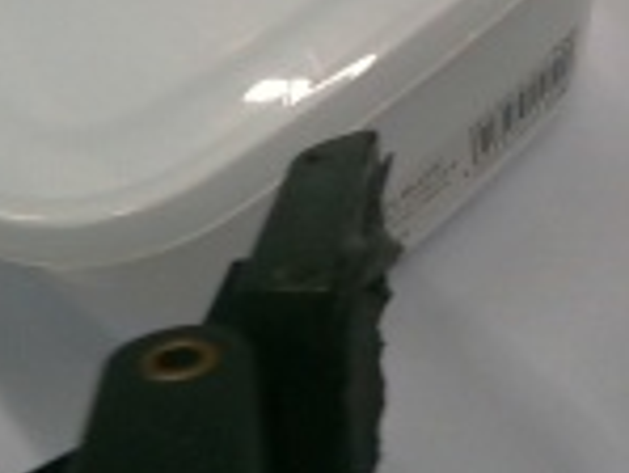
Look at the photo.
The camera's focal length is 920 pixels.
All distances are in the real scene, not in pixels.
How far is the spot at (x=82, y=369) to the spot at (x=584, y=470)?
Around 8.9cm.

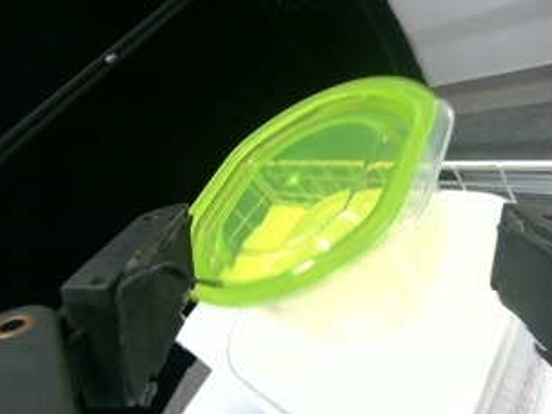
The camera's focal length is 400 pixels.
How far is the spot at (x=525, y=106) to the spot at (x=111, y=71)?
Around 146.7cm.

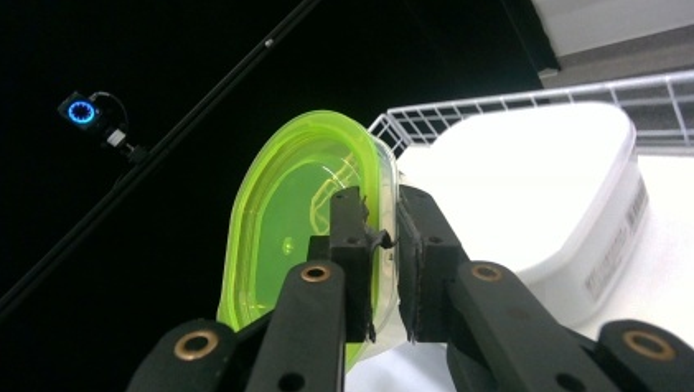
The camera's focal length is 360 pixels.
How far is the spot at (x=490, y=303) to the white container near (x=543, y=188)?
Around 13.2cm.

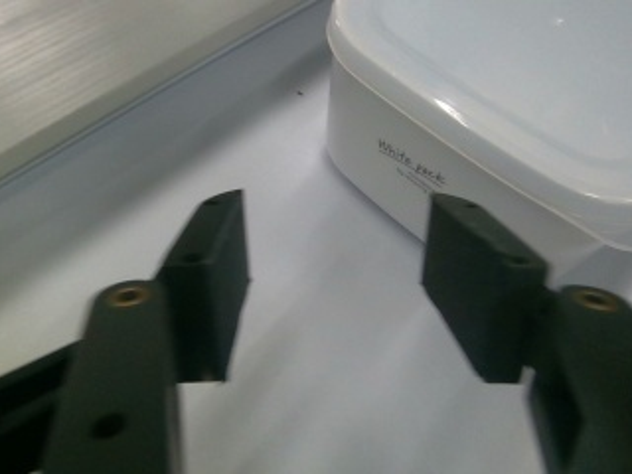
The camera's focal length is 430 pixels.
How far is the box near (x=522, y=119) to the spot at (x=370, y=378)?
Around 8.8cm.

